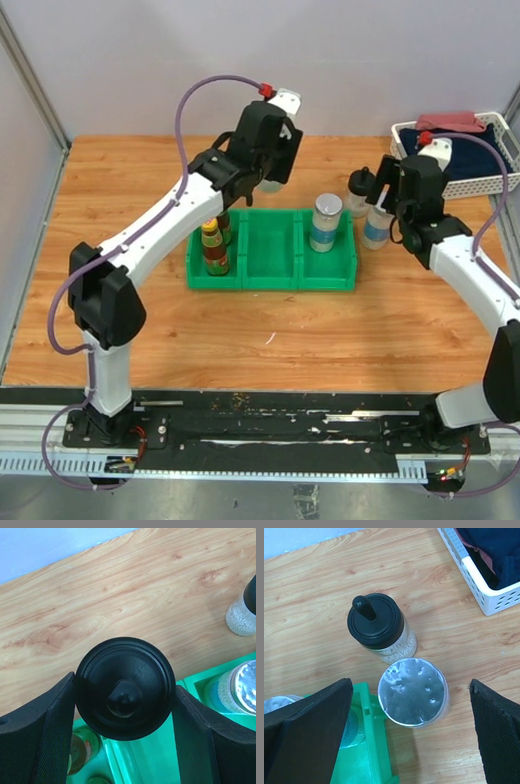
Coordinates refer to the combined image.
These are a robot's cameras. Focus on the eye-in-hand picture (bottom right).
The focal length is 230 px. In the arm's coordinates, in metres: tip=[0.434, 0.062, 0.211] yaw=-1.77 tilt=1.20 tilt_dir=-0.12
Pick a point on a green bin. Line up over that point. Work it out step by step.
Green bin: pixel (372, 752)
Going straight down, the gripper lands at: (419, 693)
Error right in the picture ≈ -0.064 m
Error up in the picture ≈ -0.051 m
Picture right, in the arm's axes = (cos(yaw), sin(yaw)) = (cos(-1.77), sin(-1.77)) = (-0.198, -0.980)
Picture up, in the arm's axes = (-sin(yaw), cos(yaw)) = (0.980, -0.198)
Move = error right × picture right + error up × picture up = -0.064 × (-0.198, -0.980) + (-0.051) × (0.980, -0.198) = (-0.037, 0.073) m
Target = tip + move = (0.434, 0.062) + (-0.037, 0.073) = (0.397, 0.135) m
Length of the move = √((-0.037)² + 0.073²) = 0.082 m
Already lined up (within 0.02 m)? 0.082 ≥ 0.02, so no
